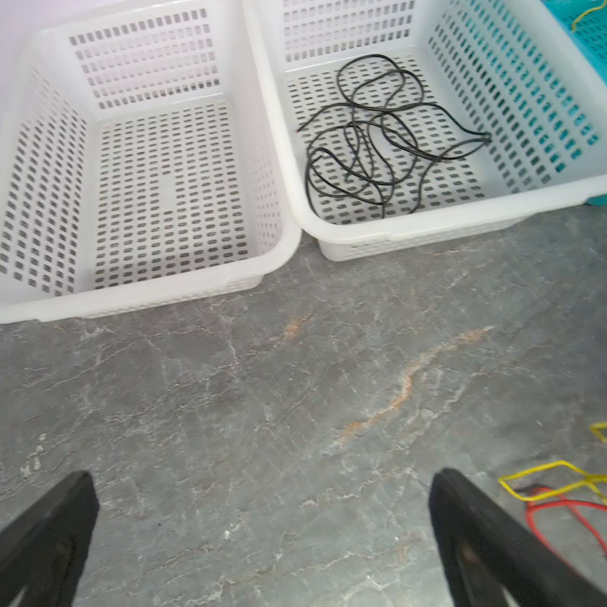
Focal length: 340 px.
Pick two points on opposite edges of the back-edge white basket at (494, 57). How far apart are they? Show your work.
True span ≈ 26.3 cm
Edges: (275, 133), (593, 70)
Span in the image = √((593 − 275)² + (133 − 70)²) = 324 px
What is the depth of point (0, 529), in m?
0.30
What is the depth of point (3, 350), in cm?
35.9
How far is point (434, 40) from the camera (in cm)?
42.5
